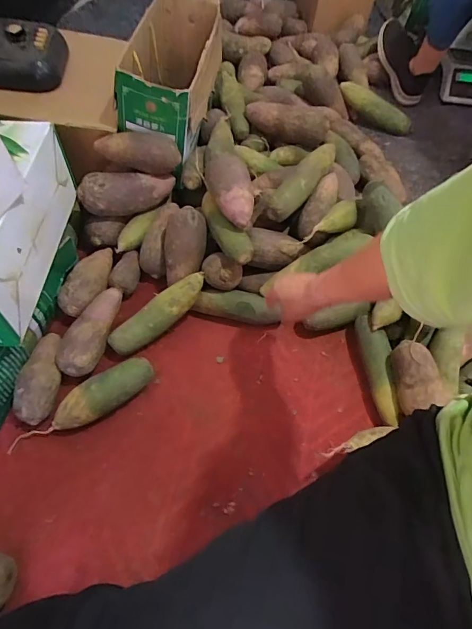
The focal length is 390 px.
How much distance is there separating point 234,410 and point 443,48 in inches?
44.66

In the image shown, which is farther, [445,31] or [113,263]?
[445,31]

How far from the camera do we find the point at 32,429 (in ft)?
2.105

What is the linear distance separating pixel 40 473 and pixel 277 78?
115.4 cm

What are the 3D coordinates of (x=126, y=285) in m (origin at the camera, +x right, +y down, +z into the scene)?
(-0.210, -0.057, 0.756)

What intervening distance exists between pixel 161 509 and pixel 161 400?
0.171 m

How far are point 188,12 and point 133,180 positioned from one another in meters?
0.478

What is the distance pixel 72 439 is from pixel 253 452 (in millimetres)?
295

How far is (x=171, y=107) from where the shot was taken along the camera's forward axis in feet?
2.402

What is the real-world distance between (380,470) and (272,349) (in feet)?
1.368

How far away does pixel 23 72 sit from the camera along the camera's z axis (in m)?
0.805

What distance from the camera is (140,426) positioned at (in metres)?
0.660

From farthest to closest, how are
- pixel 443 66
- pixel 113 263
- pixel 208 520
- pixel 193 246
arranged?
1. pixel 443 66
2. pixel 113 263
3. pixel 193 246
4. pixel 208 520

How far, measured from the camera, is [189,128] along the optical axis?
78.5 centimetres

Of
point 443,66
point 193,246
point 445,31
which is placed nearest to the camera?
point 193,246

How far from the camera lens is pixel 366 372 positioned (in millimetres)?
687

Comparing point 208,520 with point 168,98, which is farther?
point 168,98

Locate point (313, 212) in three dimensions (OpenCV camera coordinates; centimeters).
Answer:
(14.9, -19.5, 75.4)

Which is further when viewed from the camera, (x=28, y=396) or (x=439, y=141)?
(x=439, y=141)

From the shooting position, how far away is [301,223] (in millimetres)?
781

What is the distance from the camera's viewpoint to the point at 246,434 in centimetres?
66.9

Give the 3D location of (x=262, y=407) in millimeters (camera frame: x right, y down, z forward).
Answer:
(47, 163, 693)

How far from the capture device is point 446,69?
3.812ft
